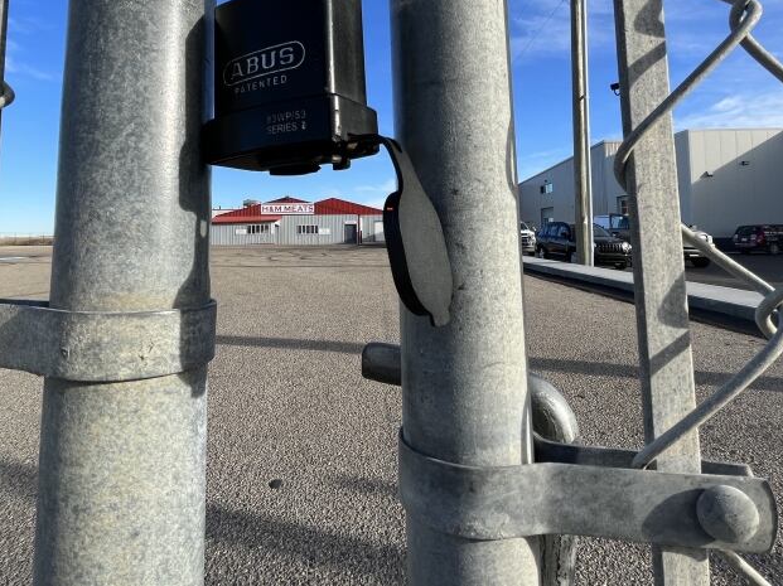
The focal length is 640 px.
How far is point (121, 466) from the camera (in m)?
0.199
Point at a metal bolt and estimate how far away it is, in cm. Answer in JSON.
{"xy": [728, 514], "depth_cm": 18.2}
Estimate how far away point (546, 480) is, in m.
0.191
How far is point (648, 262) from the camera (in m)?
0.195
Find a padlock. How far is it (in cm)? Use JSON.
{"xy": [291, 64], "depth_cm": 20.5}
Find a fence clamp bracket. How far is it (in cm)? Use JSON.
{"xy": [589, 502], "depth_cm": 19.0}
